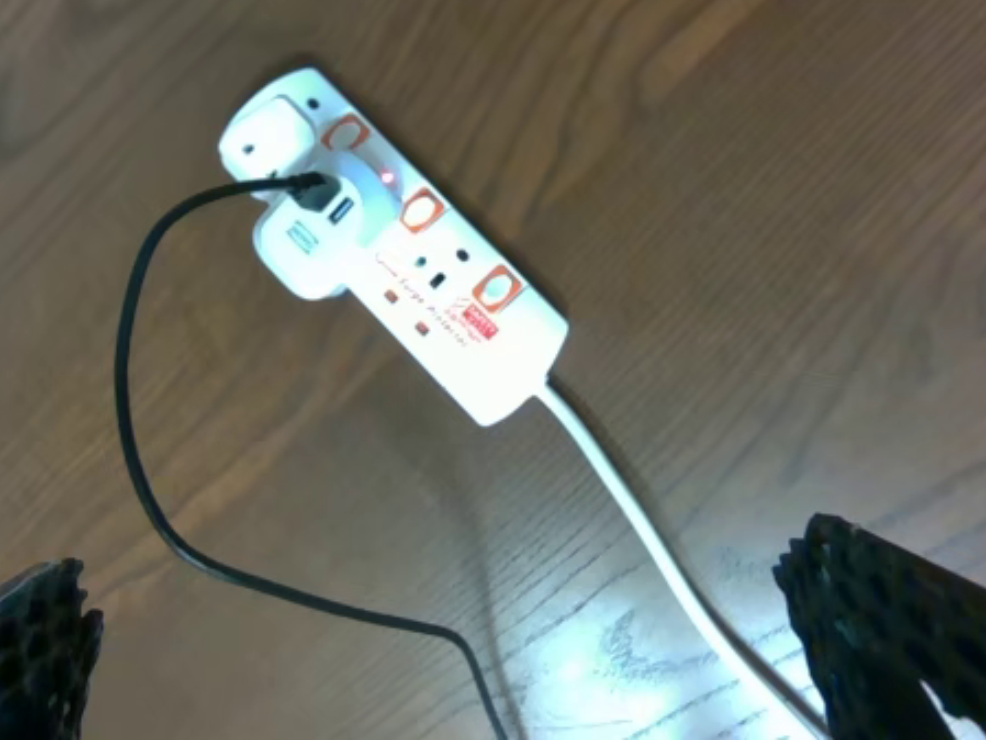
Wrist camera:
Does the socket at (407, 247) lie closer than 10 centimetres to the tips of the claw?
no
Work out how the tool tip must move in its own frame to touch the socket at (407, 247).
0.4 centimetres to the left, 3.2 centimetres down and 26.6 centimetres forward
